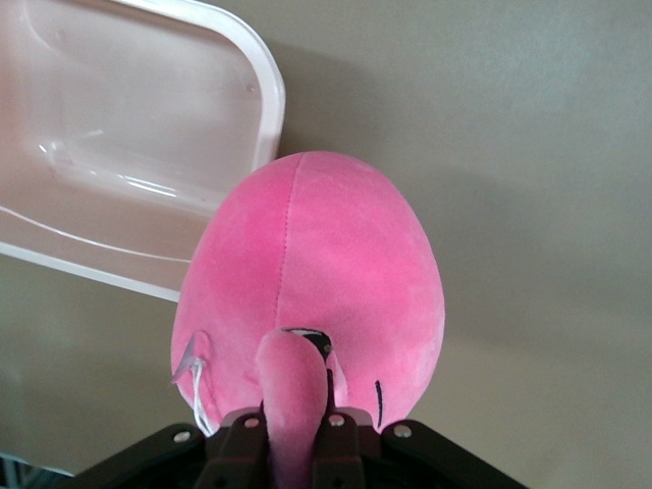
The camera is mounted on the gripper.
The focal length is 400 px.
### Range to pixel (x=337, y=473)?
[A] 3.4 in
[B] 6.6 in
A

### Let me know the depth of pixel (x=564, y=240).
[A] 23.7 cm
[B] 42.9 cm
B

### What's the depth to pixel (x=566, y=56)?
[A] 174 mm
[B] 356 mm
B

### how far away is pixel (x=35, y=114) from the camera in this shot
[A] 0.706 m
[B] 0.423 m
B

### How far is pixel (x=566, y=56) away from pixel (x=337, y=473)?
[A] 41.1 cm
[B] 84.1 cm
A

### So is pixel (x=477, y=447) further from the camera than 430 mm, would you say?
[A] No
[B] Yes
B

